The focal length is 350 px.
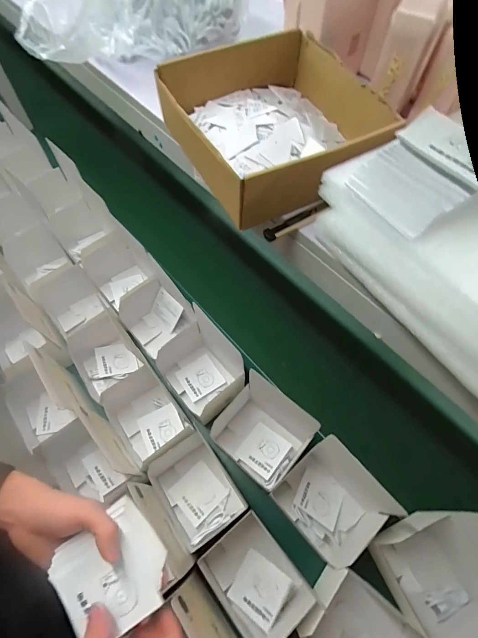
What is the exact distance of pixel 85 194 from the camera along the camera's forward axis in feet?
2.79

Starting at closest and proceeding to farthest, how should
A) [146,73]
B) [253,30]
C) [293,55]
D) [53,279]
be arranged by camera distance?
[293,55] < [253,30] < [146,73] < [53,279]

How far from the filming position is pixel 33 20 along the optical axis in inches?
23.71

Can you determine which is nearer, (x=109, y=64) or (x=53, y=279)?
(x=109, y=64)

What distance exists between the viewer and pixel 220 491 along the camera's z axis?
25.46 inches

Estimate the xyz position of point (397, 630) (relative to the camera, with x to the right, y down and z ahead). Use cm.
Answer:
(24.9, 48.9, 55.0)

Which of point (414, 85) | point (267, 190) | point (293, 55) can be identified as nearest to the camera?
point (267, 190)

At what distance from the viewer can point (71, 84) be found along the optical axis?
144.9cm

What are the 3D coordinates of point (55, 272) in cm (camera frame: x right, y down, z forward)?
(-41.0, -10.4, 78.3)

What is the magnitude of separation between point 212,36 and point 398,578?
89.2 cm

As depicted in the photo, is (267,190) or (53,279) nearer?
(267,190)

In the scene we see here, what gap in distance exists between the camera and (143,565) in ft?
1.20

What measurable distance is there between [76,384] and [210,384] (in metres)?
0.27

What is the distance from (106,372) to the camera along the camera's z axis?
29.26 inches

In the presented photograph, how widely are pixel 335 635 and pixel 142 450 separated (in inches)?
17.43

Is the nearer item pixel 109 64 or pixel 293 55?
pixel 293 55

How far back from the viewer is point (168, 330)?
809 mm

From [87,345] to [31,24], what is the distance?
1.963ft

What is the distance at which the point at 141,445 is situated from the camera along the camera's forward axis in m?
0.69

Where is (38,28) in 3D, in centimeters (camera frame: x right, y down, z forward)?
(-35.5, -51.5, 61.9)

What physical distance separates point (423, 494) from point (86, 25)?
95.6cm

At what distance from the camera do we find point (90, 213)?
0.90 metres

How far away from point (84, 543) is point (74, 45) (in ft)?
2.02
